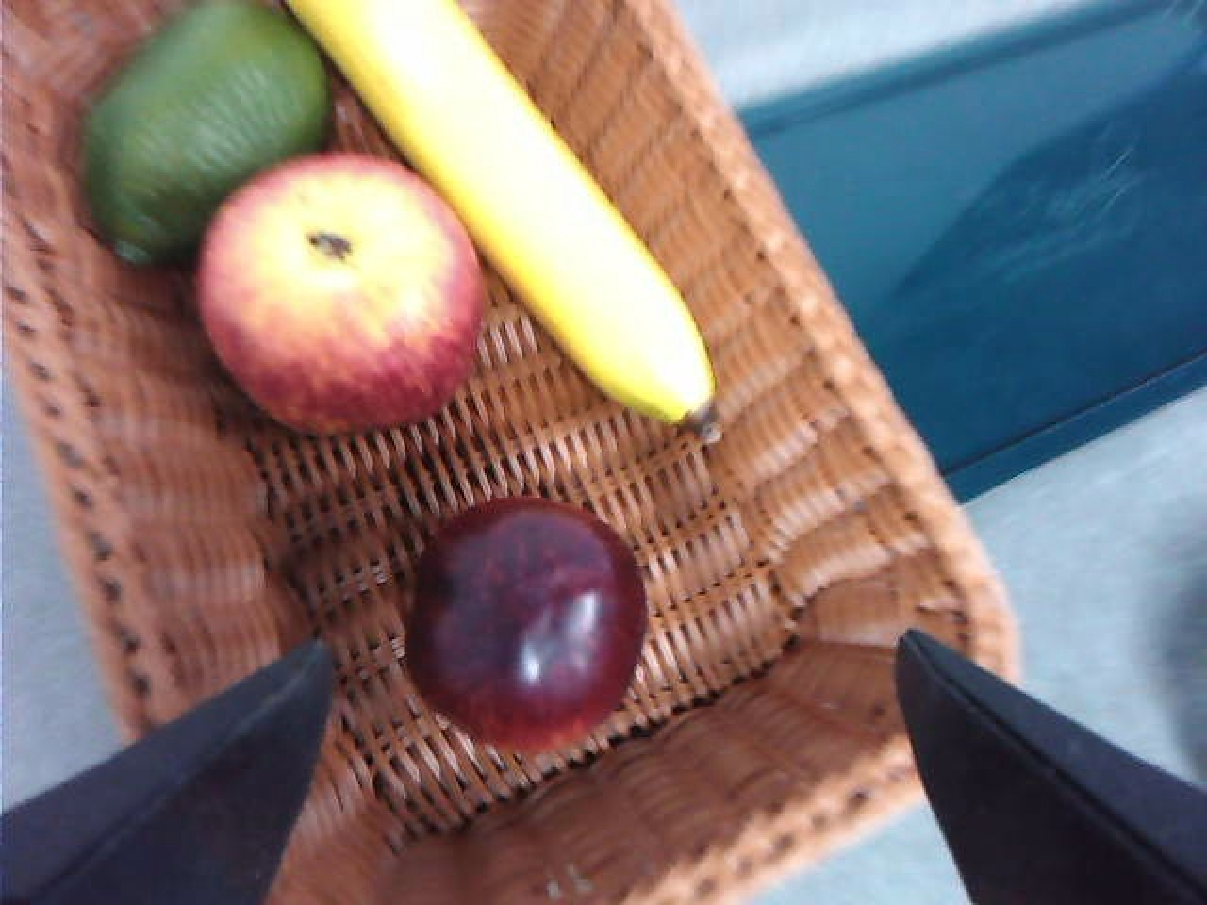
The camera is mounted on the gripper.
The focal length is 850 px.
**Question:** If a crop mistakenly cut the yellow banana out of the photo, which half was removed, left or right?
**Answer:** left

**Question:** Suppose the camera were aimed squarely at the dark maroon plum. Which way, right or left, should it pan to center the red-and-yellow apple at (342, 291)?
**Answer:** left

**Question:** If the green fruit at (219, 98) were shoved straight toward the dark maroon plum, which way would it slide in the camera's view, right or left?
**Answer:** right

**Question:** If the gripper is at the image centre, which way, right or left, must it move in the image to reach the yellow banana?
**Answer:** left

